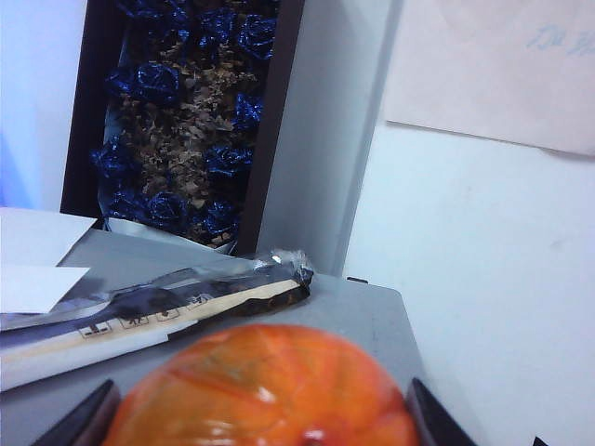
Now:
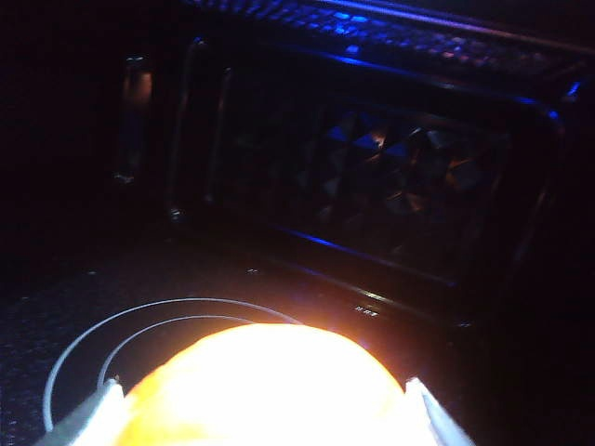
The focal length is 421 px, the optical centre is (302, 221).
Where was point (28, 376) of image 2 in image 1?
out of view
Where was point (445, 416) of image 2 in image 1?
on the gripper
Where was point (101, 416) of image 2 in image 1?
on the gripper
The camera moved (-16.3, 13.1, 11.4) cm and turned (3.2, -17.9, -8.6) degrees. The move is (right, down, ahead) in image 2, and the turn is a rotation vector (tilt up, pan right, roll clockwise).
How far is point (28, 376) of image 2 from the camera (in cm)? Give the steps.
In image 1: out of view, so can't triangulate
Estimated depth ≈ 19.4 cm
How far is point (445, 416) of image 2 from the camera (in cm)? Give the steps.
In image 1: it moves with the camera, so can't triangulate
Estimated depth ≈ 8.6 cm
